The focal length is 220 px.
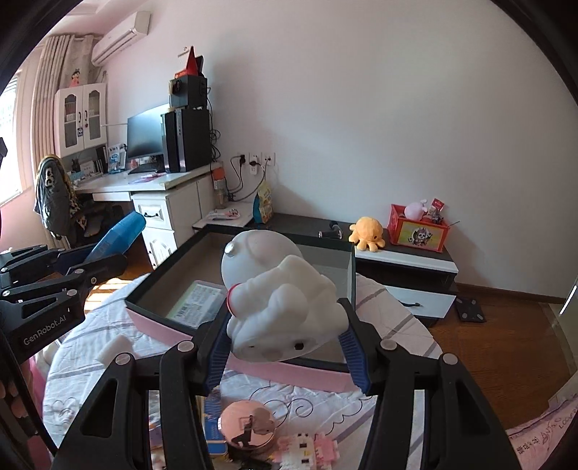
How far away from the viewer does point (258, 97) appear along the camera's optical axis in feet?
3.735

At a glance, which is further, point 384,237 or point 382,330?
point 384,237

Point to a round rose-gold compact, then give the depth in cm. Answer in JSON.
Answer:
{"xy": [247, 428], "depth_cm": 11.8}

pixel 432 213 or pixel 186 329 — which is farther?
pixel 432 213

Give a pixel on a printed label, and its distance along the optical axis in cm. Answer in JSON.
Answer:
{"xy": [197, 301], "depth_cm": 25.7}

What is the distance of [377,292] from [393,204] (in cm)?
104.1

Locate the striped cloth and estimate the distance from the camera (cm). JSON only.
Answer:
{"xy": [383, 300], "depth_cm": 30.9}

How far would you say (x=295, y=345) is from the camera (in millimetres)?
83

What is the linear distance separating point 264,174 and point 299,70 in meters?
0.668

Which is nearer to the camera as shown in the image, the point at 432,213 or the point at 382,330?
the point at 382,330

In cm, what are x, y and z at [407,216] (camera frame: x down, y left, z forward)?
(-10.6, -63.1, 106.9)

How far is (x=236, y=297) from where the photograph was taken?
81mm

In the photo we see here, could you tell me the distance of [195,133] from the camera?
1.100 meters

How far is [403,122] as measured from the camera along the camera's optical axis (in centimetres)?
100.2

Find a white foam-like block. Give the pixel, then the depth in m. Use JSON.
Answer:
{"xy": [115, 345], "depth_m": 0.167}

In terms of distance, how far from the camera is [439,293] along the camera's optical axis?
0.928 meters

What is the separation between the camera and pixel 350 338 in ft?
0.271

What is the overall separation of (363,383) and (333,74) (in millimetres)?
1341

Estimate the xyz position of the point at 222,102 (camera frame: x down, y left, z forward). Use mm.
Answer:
(-849, 415, 1193)

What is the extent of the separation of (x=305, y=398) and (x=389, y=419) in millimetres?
185

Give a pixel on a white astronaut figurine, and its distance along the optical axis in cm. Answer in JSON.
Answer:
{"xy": [278, 300], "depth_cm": 7.6}

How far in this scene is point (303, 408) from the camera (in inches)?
6.71
